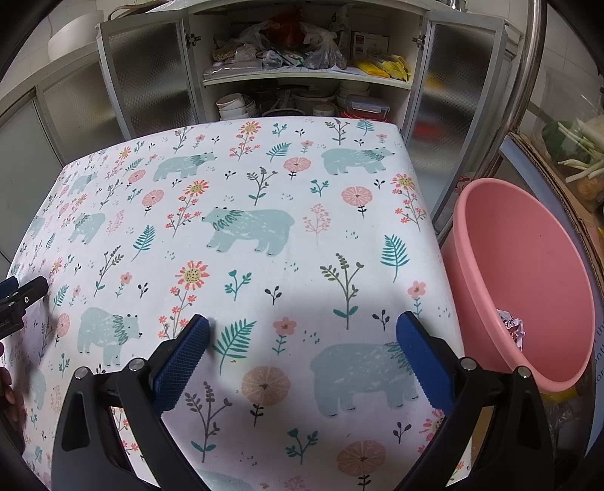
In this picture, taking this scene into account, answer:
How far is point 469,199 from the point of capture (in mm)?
163

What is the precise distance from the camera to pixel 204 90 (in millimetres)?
670

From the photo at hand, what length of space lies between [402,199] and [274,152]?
0.399 feet

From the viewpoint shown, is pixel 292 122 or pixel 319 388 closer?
pixel 319 388

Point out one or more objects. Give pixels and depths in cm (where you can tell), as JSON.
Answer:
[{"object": "table", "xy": [264, 181], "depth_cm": 18.0}, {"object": "pink plastic bucket", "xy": [529, 264]}]

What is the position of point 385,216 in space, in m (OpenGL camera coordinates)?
(0.058, 0.023, -0.156)

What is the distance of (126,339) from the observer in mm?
105

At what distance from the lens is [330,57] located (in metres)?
0.64

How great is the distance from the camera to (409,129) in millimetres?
704

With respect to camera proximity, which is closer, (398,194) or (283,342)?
(283,342)

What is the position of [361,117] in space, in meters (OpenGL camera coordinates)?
(0.237, 0.529, -0.815)

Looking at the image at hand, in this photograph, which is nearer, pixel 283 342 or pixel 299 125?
pixel 283 342

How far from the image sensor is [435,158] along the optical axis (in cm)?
56.7

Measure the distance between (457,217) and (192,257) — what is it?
19.3cm

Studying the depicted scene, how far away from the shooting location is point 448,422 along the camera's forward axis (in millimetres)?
40

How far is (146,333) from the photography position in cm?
10.9

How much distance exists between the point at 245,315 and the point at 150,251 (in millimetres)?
89

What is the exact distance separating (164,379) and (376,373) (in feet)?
0.31
